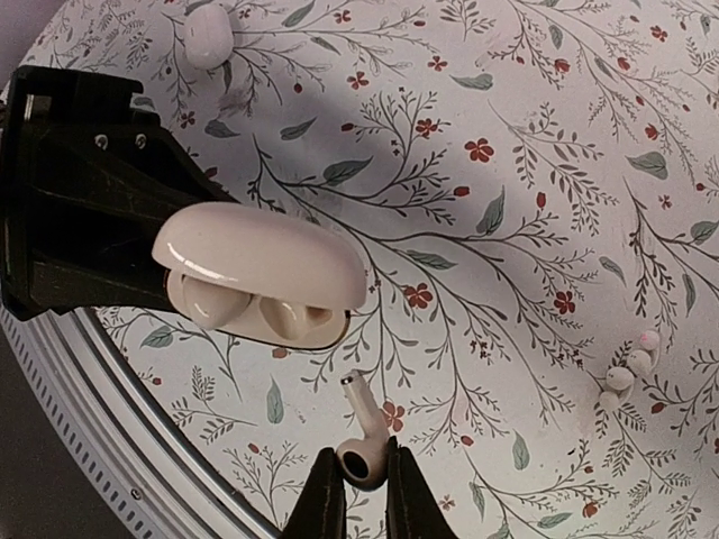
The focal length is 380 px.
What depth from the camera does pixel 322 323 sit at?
4.11 inches

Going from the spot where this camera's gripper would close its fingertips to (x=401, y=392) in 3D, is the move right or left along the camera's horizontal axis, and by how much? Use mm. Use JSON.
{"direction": "right", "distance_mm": 22}

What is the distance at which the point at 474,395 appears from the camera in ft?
0.682

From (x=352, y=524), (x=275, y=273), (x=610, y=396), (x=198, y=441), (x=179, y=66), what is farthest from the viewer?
(x=179, y=66)

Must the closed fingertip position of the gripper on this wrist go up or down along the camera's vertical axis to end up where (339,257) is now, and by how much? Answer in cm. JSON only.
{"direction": "up", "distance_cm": 5.4}

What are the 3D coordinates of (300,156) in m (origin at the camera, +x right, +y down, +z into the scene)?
(-0.039, -0.071, 0.238)

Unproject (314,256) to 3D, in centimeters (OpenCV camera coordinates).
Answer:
(-1.0, -0.2, 8.5)

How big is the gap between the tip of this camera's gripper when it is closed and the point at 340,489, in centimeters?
2.2

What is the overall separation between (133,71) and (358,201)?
10.06 inches

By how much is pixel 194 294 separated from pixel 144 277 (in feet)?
0.101

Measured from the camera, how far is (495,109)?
219 mm

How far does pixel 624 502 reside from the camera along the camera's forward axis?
18.2 cm

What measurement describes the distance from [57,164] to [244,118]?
0.171 m

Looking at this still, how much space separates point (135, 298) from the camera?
0.109m

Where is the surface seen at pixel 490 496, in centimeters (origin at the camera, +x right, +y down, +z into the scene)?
(8.0, 14.3, 20.0)

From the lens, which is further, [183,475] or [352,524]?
[183,475]

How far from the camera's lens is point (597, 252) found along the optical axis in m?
0.201

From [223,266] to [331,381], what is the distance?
0.510 ft

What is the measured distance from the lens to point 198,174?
14.0cm

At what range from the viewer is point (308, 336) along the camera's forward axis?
106 mm

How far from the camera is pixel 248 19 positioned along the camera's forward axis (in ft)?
0.848

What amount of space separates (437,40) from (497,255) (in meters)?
0.152

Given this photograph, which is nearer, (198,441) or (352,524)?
(352,524)

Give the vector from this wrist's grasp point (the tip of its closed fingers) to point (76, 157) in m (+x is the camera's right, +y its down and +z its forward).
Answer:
(-0.091, -0.087, 0.001)

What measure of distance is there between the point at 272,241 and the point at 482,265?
15.7cm

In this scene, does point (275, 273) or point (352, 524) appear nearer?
point (352, 524)

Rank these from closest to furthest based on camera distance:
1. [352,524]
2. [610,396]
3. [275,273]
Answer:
1. [352,524]
2. [275,273]
3. [610,396]
